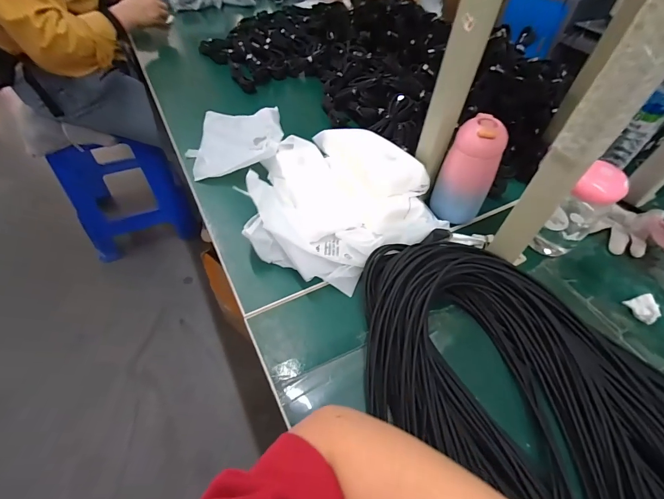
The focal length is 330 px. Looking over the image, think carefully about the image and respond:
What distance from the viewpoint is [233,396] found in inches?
48.42

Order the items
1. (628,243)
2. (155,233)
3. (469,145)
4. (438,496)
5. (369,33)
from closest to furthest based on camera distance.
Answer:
(438,496) → (469,145) → (628,243) → (369,33) → (155,233)

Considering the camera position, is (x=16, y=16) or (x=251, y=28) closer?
(x=16, y=16)

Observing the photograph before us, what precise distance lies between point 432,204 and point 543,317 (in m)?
0.225

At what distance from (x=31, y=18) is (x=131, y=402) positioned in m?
1.042

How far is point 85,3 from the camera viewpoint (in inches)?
34.22

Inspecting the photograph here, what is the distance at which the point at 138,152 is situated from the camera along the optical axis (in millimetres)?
1140

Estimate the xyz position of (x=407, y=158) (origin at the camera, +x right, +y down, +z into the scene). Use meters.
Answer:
(0.112, -0.135, 0.490)

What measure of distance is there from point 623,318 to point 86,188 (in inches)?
60.01

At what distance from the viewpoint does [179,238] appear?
1369 millimetres

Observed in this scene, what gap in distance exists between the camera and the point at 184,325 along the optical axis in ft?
3.862

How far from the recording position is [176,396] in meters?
1.129

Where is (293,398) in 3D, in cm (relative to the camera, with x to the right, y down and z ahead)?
(-4.0, 15.5, 34.3)

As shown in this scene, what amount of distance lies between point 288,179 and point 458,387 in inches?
14.52

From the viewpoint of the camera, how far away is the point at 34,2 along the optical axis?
0.706m

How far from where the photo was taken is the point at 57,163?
3.460ft

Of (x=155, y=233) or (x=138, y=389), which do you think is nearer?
(x=138, y=389)

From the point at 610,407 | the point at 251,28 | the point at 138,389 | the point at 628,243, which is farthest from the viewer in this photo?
the point at 138,389

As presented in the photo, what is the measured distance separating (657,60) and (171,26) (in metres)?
1.236

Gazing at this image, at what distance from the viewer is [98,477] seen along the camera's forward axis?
1.007 metres

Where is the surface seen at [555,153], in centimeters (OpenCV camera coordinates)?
(21.7, -9.3, 32.0)

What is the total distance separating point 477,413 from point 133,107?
1235 mm

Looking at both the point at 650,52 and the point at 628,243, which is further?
the point at 628,243
